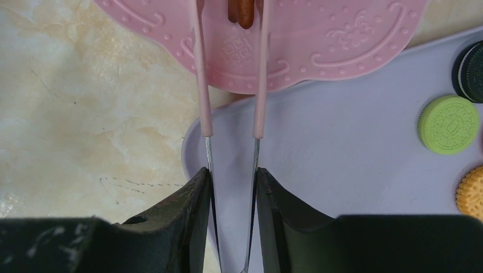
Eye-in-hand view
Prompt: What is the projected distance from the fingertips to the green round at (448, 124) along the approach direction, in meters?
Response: 0.045 meters forward.

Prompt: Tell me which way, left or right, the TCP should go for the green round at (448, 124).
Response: I'd say right.

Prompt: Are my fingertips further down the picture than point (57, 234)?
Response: No.

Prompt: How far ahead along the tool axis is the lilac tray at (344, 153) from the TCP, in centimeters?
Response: It's 3.2 centimeters.

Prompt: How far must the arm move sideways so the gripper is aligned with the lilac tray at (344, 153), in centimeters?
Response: I'd say 8.3 centimeters to the right.

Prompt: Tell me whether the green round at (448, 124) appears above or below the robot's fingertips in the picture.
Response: In the picture, the green round at (448, 124) is above the robot's fingertips.

